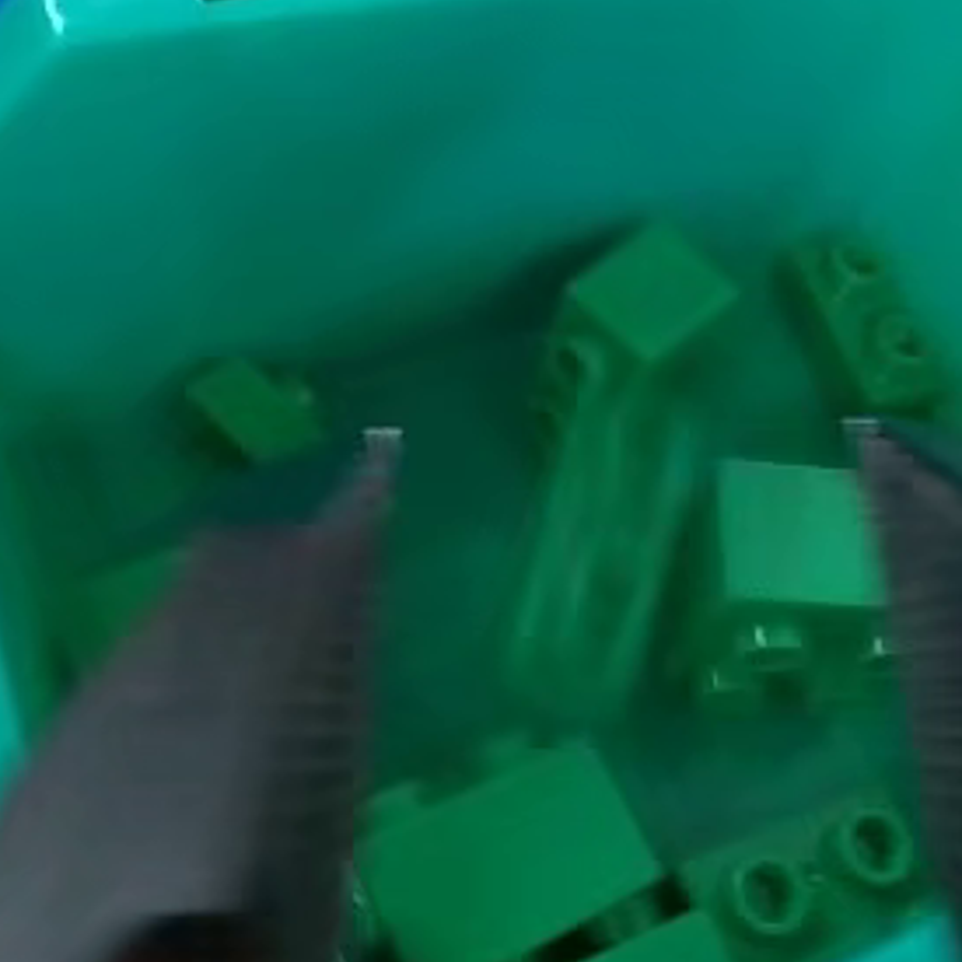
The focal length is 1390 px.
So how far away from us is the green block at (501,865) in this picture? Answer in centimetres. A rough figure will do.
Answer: 15 centimetres
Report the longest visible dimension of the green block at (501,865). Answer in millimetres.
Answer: 31 millimetres
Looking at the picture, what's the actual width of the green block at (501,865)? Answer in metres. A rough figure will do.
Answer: 0.02 metres
